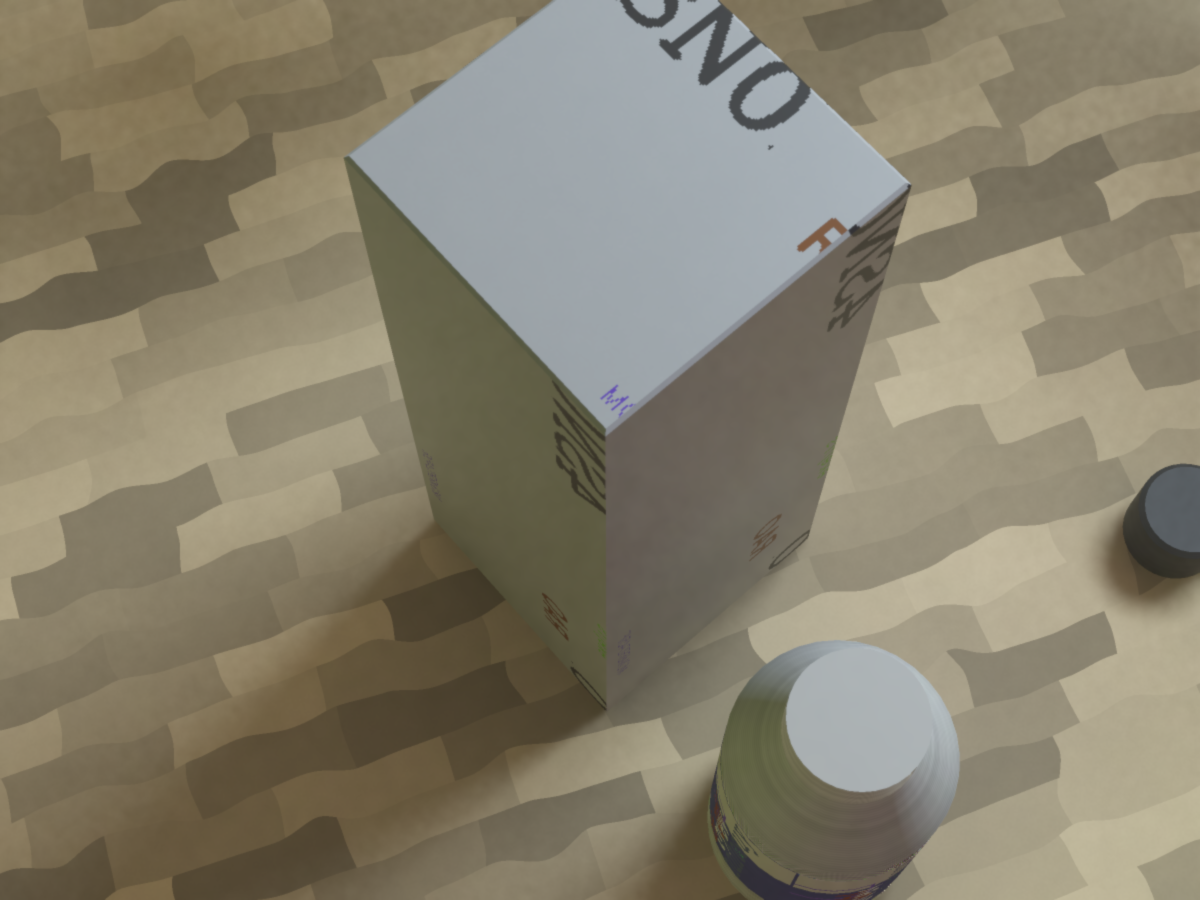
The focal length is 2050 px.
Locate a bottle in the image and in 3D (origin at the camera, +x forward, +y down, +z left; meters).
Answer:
(830, 774), at (0.416, 0.066, -0.047)

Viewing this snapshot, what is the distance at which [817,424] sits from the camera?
45.4 cm

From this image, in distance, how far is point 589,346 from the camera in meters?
0.35

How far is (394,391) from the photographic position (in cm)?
56.7

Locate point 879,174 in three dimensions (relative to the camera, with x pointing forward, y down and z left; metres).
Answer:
(0.362, -0.049, -0.049)

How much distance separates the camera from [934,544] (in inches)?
21.71

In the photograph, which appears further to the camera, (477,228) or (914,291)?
(914,291)

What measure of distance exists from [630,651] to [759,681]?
0.05 metres

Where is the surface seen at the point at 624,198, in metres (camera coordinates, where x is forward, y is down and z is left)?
(0.361, -0.044, -0.004)

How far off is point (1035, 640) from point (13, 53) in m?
0.34

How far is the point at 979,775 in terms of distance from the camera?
0.53 m

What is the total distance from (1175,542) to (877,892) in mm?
122

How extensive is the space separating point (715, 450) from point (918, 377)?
0.576 ft

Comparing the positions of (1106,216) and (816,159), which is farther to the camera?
(1106,216)

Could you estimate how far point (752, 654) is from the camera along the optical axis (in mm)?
541

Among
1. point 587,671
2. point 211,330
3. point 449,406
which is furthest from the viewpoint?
point 211,330

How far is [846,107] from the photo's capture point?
0.60 meters

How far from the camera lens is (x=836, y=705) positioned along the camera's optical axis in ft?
1.38
